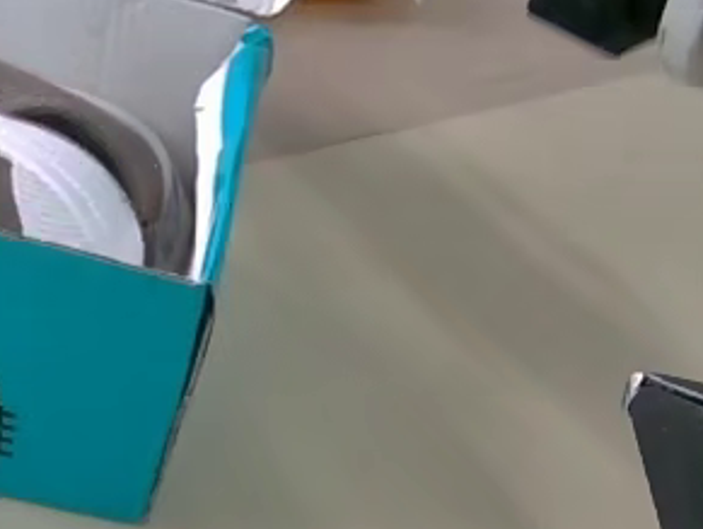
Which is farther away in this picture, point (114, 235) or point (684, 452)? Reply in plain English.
Between point (114, 235) and point (684, 452), the more distant from the lens is point (114, 235).
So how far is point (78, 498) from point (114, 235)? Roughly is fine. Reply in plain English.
From point (78, 498) to point (114, 235) it is 6cm.
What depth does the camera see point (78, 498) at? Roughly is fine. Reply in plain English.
The z-distance from the camera to point (78, 498) is 22cm.
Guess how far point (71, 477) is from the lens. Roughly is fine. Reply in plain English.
The camera is separated from point (71, 477) by 22cm.
